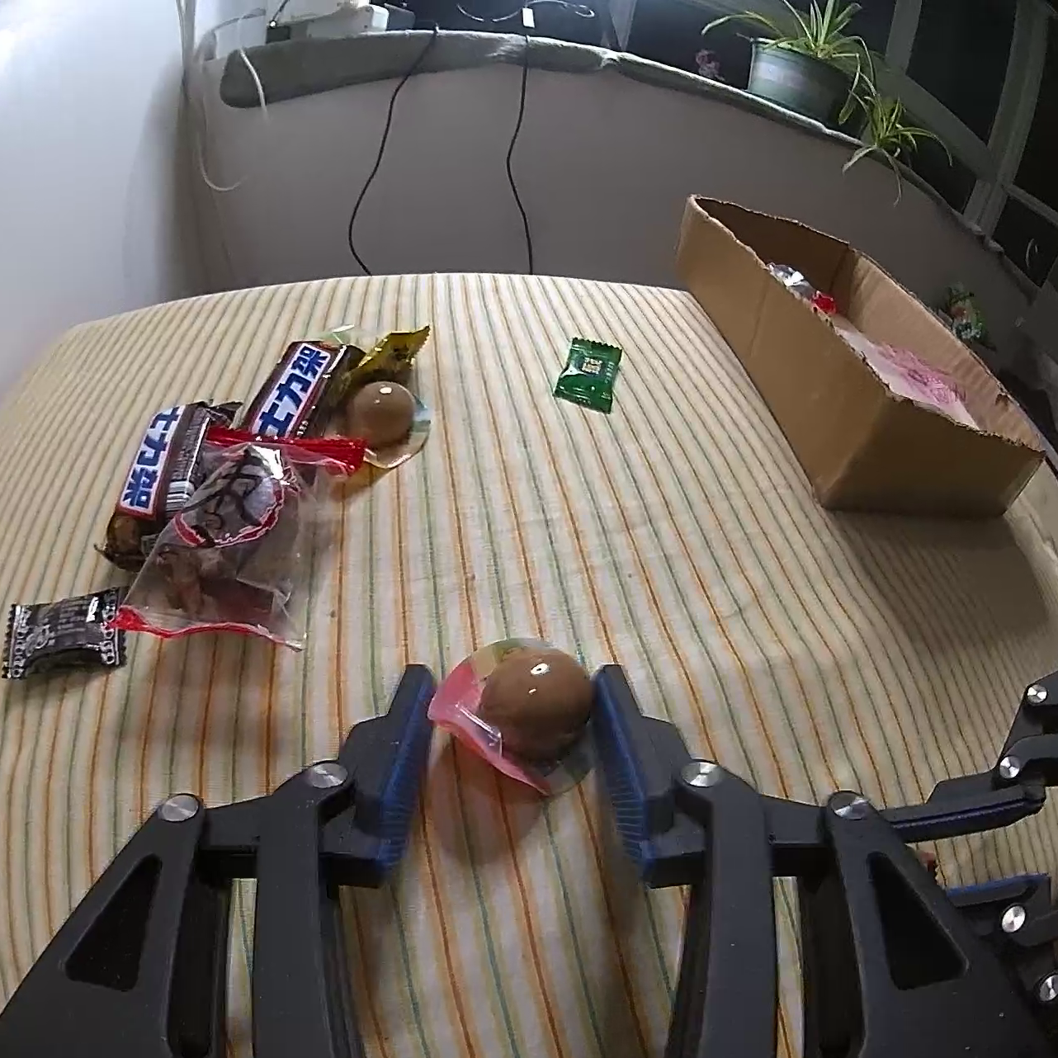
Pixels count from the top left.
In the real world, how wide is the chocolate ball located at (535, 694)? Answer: 0.025 meters
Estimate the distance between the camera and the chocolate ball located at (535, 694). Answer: 0.109 meters
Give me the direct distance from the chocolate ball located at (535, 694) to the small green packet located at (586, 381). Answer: 0.146 meters
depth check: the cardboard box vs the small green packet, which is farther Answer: the small green packet
